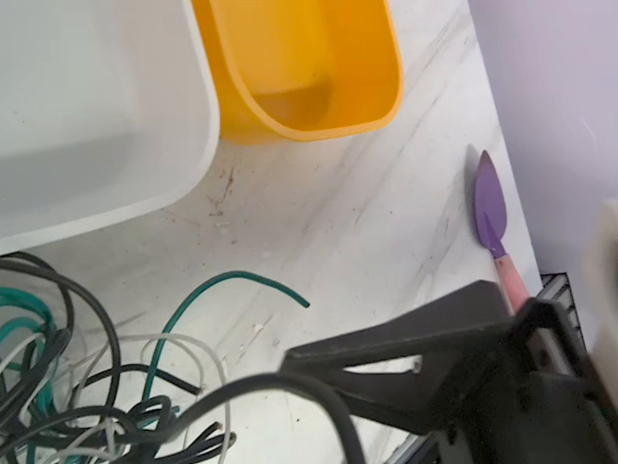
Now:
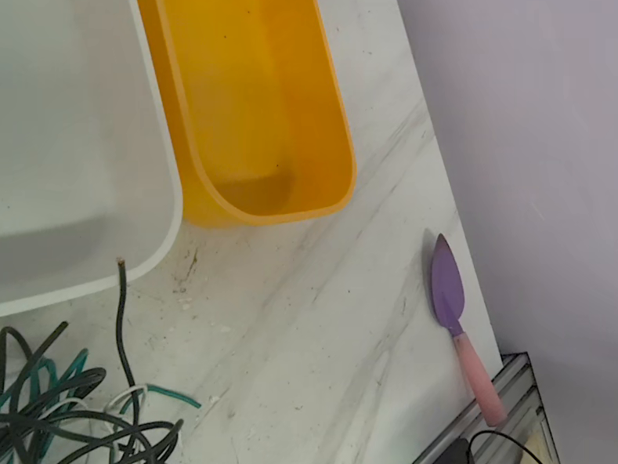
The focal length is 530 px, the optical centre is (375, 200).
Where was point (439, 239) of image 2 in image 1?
[482, 156]
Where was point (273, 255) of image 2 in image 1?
[313, 174]
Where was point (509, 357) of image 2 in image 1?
[548, 277]
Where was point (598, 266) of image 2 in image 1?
out of view
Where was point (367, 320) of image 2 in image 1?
[410, 242]
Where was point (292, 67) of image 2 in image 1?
out of view
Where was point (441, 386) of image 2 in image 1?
hidden
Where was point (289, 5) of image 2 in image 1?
out of view
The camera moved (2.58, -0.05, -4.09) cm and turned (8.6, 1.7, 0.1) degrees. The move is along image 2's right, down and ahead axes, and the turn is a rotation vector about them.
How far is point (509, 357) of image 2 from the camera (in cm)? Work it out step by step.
In image 1: (548, 277)
Lens distortion: small, but non-square pixels can throw off triangulation
Estimated depth: about 77.1 cm
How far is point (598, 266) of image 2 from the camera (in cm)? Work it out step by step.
In image 1: out of view, so can't triangulate
Estimated depth: about 68.9 cm
